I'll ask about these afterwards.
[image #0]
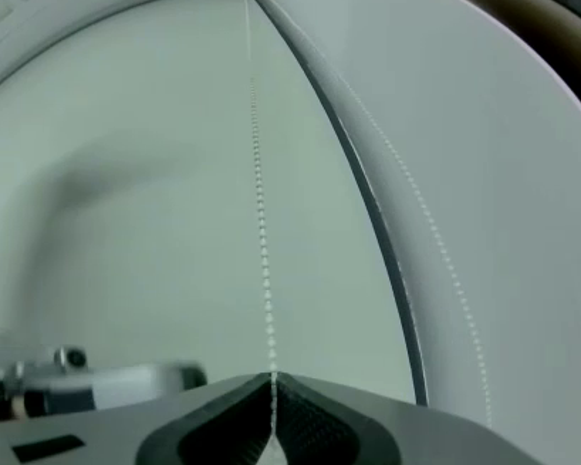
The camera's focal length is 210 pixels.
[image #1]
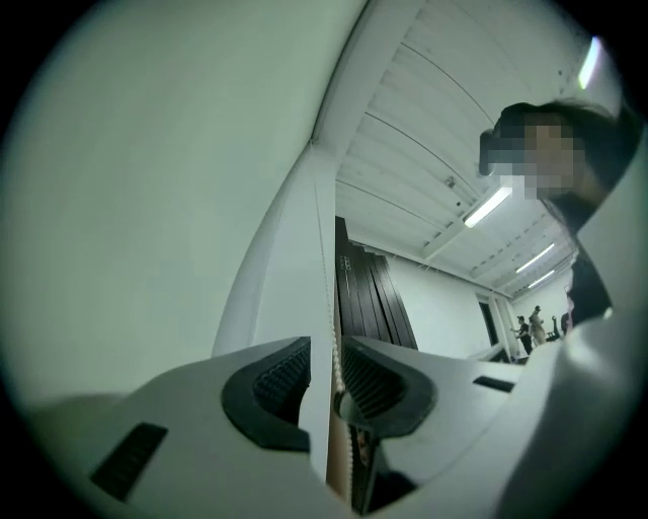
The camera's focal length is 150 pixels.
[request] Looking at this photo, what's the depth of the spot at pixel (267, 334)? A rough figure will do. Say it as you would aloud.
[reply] Twenty-six centimetres.
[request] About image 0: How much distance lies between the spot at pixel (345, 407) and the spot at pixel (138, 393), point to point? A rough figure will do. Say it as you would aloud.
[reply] Nine centimetres.
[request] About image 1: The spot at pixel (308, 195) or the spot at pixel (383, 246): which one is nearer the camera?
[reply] The spot at pixel (308, 195).
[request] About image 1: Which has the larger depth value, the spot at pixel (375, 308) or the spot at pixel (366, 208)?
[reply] The spot at pixel (366, 208).
